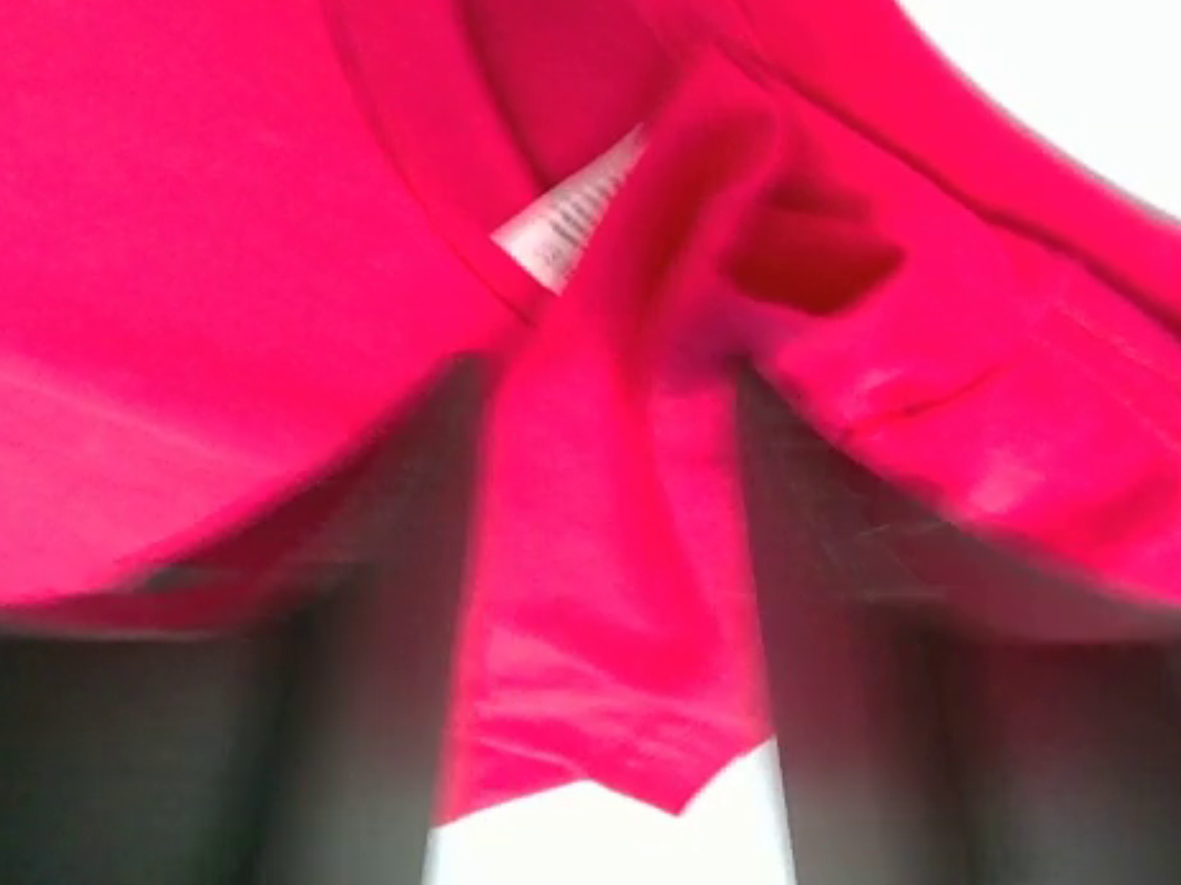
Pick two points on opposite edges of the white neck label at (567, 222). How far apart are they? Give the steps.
Physical size ≈ 3.2 cm
Endpoints: (523, 267), (648, 142)
Apparent size = √((648 - 523)² + (267 - 142)²) = 177 px
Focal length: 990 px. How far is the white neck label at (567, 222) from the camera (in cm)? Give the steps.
Depth = focal length × physical size / apparent size = 990 × 3.2 / 177 = 17.9 cm
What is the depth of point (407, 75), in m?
0.169
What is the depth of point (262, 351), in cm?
19.5
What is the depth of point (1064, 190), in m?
0.167
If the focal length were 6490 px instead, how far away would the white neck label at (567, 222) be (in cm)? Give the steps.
Depth = focal length × physical size / apparent size = 6490 × 3.2 / 177 = 117.3 cm
